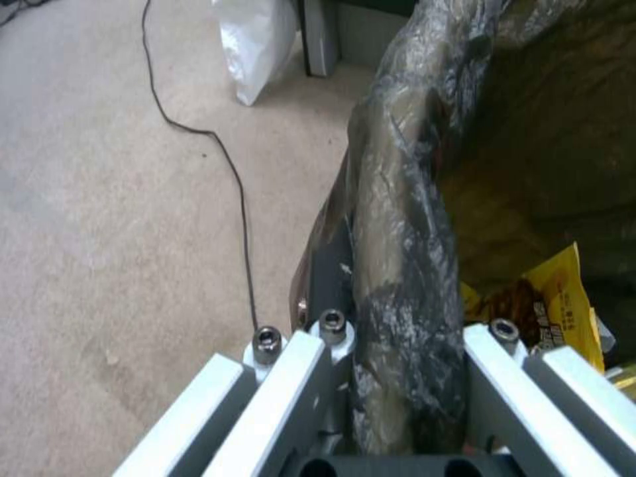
the surface at (106, 262) distance from lens - 0.66 metres
the surface at (209, 36) distance from lens - 1.13 metres
the surface at (22, 139) distance from lens - 0.92 metres
the surface at (64, 51) distance from lens - 1.19 metres
the surface at (50, 273) distance from lens - 0.66 metres
the surface at (53, 42) distance from lens - 1.24 metres
